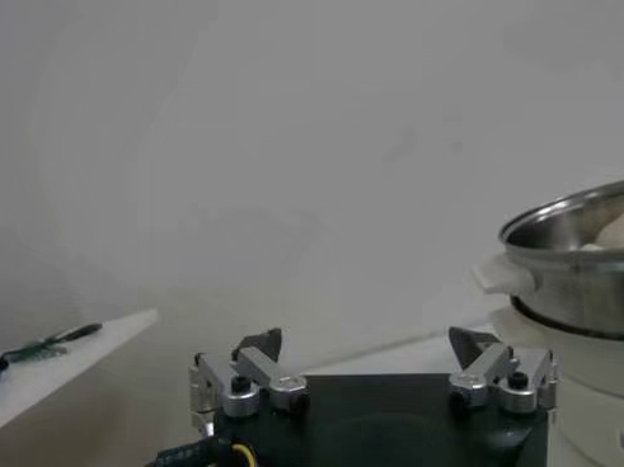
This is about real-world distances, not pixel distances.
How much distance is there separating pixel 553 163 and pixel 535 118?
0.268 ft

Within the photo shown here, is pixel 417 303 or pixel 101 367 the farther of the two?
pixel 101 367

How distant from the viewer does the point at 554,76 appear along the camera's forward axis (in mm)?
669

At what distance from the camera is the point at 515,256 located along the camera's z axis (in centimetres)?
37.7

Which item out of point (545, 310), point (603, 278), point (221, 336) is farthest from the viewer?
point (221, 336)

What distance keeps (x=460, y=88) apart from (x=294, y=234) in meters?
0.39

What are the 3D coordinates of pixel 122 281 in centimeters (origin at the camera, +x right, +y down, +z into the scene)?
(-37.2, 9.4, 85.0)

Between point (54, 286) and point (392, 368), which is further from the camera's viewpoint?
point (54, 286)

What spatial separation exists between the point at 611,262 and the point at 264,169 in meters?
0.59

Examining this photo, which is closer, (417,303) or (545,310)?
(545,310)

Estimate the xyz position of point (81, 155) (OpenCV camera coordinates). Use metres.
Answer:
(-0.435, -0.148, 0.826)

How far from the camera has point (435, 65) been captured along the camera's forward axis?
698 mm

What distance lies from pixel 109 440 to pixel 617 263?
1.00m

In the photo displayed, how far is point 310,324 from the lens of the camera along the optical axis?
2.639ft

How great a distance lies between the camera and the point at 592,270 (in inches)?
11.77

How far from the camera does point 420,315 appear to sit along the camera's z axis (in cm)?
76.8

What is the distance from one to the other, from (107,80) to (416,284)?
681 millimetres

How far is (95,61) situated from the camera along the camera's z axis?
0.80 meters

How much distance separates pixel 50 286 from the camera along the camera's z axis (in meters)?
0.88

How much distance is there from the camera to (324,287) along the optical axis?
78.9cm

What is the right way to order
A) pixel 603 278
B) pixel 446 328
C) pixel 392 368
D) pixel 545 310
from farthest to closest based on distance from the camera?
pixel 446 328 > pixel 392 368 > pixel 545 310 > pixel 603 278

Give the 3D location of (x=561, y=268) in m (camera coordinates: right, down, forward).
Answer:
(0.200, 0.028, 0.322)

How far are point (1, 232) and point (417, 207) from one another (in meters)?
0.82
